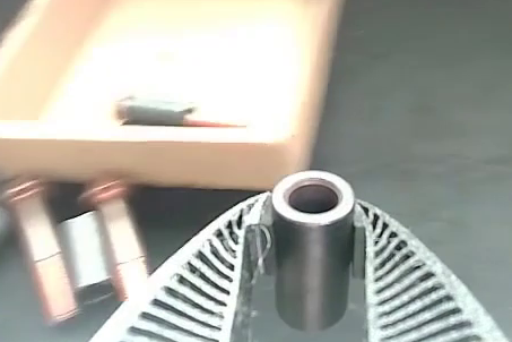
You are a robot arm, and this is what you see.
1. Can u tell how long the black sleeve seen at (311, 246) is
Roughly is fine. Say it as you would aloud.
Four centimetres
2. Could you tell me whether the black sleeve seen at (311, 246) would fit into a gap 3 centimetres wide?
Yep
